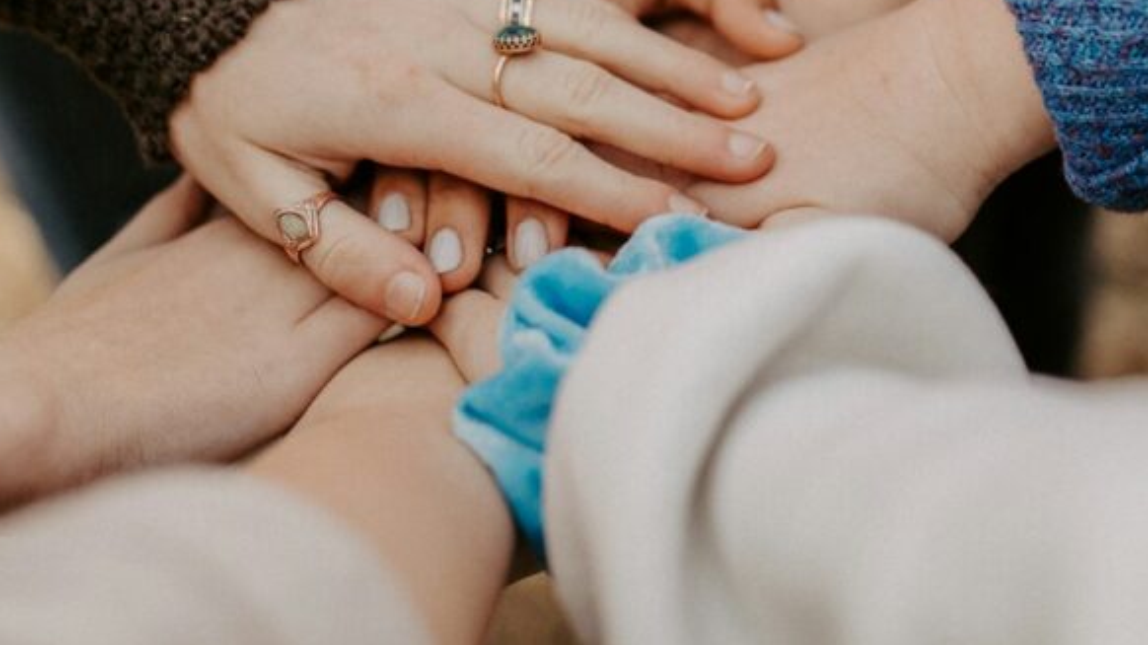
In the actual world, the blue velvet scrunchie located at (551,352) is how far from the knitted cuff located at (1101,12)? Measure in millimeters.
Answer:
170
